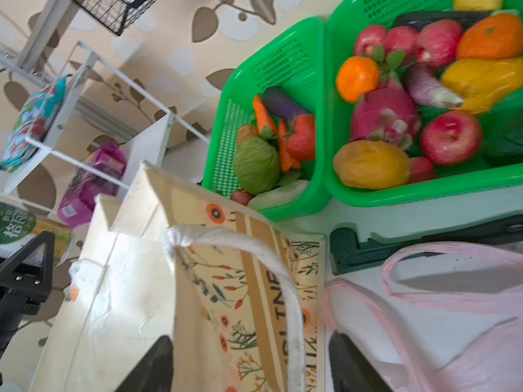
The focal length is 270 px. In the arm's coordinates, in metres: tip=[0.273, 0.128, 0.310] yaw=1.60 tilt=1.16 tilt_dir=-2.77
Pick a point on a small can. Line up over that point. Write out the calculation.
Small can: at (3, 227)
Spot straight below the gripper: (410, 369)
Error right in the image: about -0.402 m
Error up in the image: about 0.162 m
Image right, in the arm's axes = (cos(yaw), sin(yaw)) = (cos(1.60), sin(1.60)) = (-0.029, 1.000)
Image up, in the arm's axes = (-sin(yaw), cos(yaw)) = (-1.000, -0.029)
Move = error right * image right + error up * image up = -0.402 * (-0.029, 1.000) + 0.162 * (-1.000, -0.029) = (-0.150, -0.407) m
Target = tip + move = (0.273, 0.128) + (-0.150, -0.407) = (0.123, -0.279) m
Distance to move = sqrt((-0.150)^2 + (-0.407)^2) = 0.434 m
Lined up already (within 0.02 m)? 0.434 >= 0.02, so no
